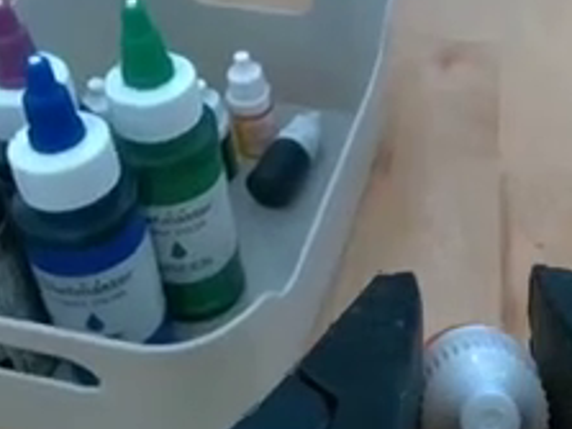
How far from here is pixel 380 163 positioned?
14.51 inches

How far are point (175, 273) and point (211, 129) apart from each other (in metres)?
0.050

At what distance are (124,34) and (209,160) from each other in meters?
0.050

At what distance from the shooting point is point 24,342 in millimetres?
228

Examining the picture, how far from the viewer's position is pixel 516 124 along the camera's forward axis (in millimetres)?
379

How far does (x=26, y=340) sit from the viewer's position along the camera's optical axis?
226 mm

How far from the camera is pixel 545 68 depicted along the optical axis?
16.09 inches

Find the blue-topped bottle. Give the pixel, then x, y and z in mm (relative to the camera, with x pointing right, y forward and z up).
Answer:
(75, 201), at (-57, 237, 4)

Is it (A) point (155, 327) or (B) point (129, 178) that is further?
(A) point (155, 327)

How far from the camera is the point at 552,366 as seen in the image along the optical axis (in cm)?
8.9

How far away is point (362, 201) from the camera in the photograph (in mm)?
354

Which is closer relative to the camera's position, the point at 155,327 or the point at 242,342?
the point at 242,342

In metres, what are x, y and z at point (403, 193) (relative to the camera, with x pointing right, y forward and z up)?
(0.051, 0.354, 0.009)

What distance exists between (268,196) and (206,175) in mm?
70

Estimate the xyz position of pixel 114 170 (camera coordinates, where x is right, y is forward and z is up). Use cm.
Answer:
(-4.7, 24.0, 1.3)

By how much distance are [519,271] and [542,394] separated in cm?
23.5

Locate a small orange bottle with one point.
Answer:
(478,402)

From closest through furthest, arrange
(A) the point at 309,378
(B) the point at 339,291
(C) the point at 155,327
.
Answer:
(A) the point at 309,378, (C) the point at 155,327, (B) the point at 339,291

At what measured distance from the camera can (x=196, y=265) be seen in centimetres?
28.8
